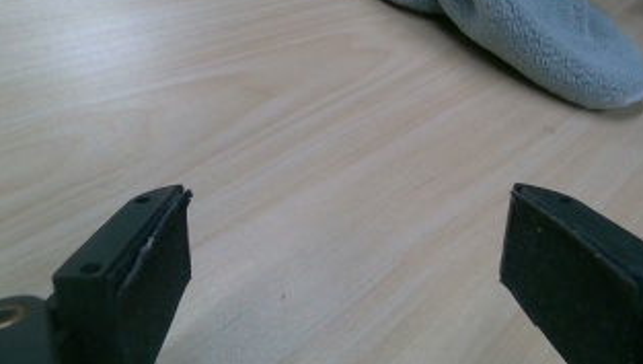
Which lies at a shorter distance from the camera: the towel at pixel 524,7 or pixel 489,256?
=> pixel 489,256
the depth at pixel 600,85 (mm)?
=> about 264 mm
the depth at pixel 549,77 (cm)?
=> about 26.3 cm
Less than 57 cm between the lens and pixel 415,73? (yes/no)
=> yes
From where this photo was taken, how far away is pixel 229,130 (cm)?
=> about 19.0 cm
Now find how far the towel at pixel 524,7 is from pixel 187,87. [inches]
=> about 7.4 in
